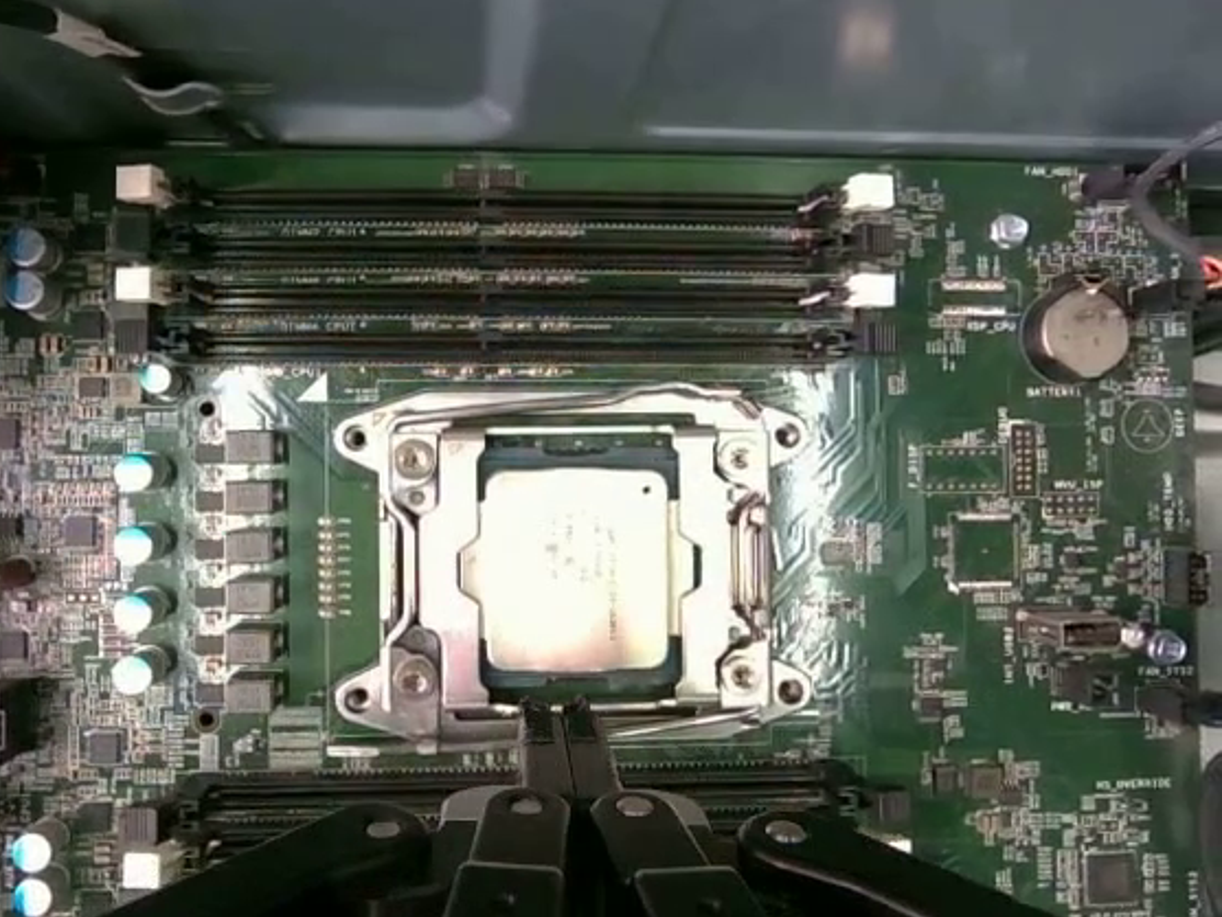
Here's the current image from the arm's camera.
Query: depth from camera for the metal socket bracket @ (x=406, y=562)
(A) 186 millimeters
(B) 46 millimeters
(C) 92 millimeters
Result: A
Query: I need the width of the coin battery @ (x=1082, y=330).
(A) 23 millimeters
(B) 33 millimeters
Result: A
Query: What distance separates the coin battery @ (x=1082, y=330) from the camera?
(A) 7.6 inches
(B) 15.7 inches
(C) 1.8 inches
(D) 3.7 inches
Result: A
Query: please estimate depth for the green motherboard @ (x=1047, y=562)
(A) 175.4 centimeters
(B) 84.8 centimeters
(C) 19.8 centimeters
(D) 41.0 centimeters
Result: C
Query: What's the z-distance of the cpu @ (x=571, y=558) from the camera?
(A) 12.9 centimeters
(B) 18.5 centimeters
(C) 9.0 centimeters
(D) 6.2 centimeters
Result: B
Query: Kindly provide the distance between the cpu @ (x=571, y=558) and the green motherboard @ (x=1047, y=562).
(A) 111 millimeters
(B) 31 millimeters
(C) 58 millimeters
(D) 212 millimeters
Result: A
